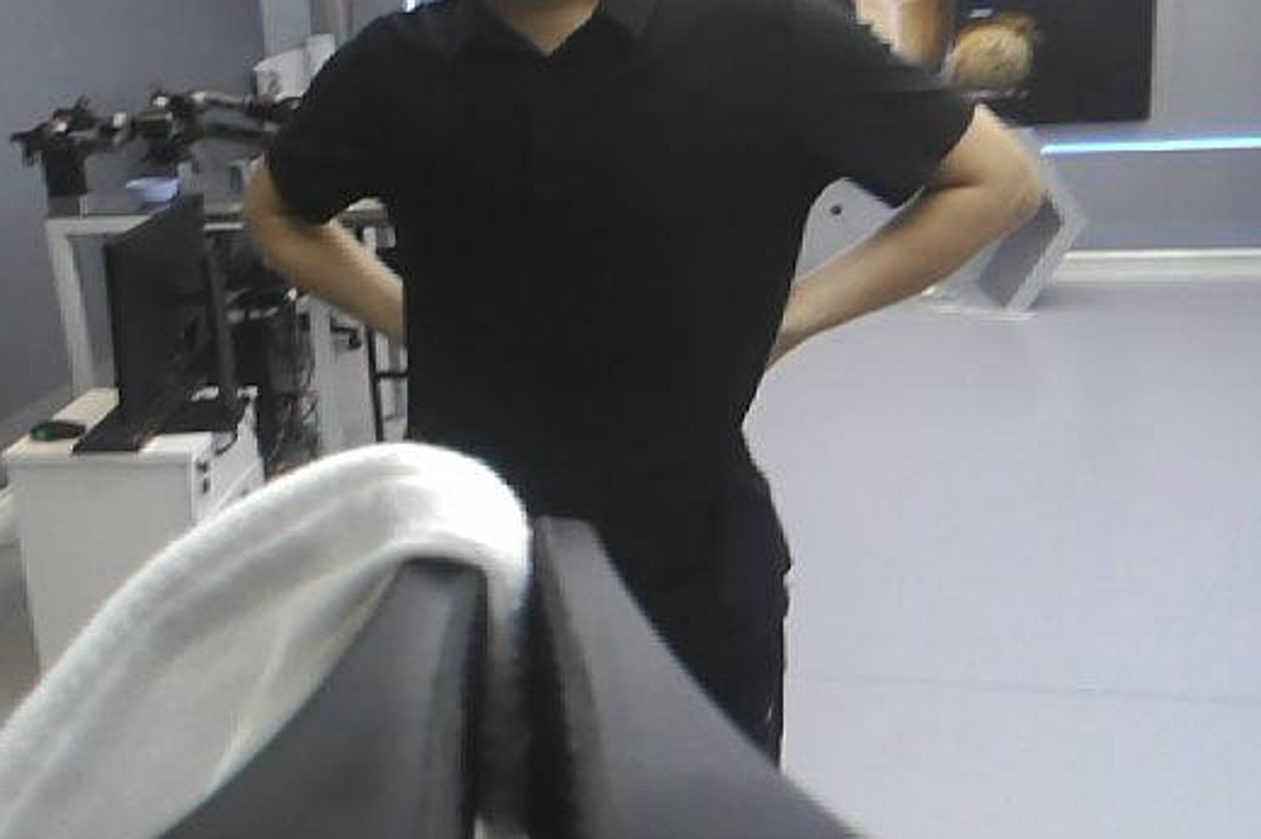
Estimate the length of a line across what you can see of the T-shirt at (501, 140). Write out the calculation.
Actual size ≈ 44.4 cm
Opposite edges: (352, 41), (778, 324)
Apparent size = sqrt((778 - 352)^2 + (324 - 41)^2) = 511 px
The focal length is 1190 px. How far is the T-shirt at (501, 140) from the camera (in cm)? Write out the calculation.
Depth = focal length * actual size / apparent size = 1190 * 44.4 / 511 = 103.4 cm
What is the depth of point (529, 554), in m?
0.11
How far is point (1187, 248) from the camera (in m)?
5.00
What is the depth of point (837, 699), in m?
2.35
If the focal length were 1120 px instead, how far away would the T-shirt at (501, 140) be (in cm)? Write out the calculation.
Depth = focal length * actual size / apparent size = 1120 * 44.4 / 511 = 97.3 cm
